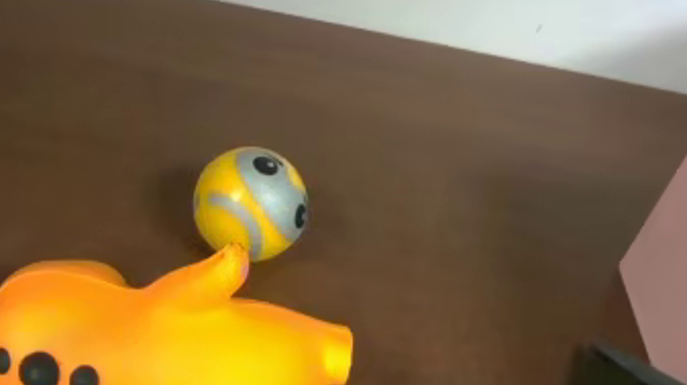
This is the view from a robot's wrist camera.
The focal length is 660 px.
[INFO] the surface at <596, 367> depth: 9.5 centimeters
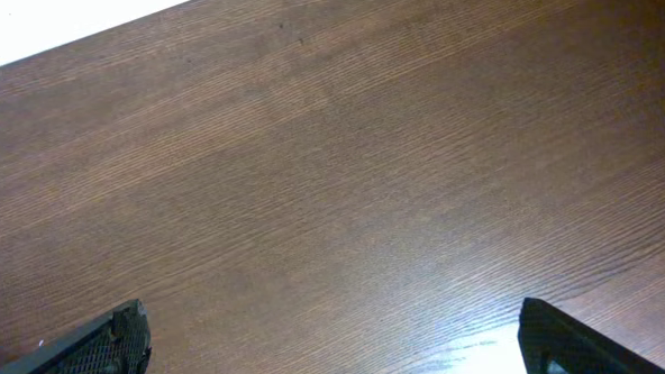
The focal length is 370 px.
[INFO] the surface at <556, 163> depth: 37.9 centimeters
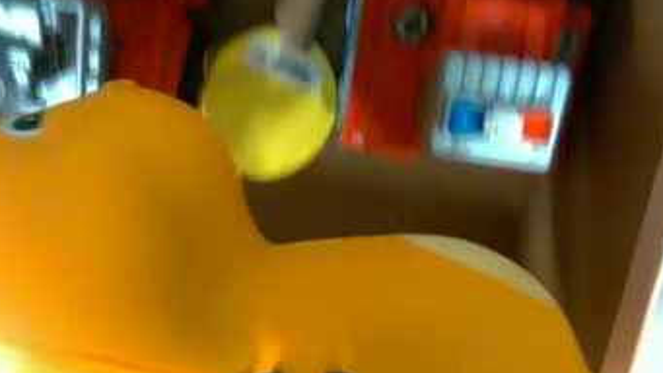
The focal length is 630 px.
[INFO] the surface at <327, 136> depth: 23.5 centimeters
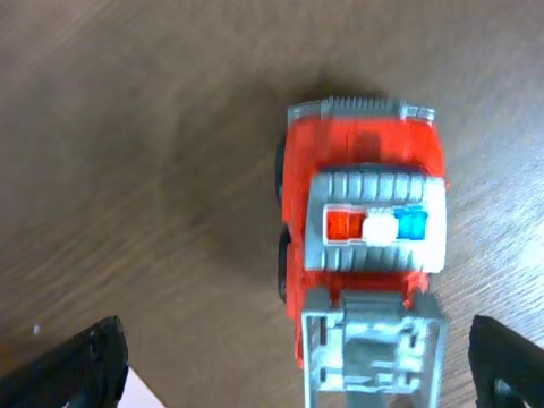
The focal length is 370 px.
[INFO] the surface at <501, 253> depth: 16.9 centimeters
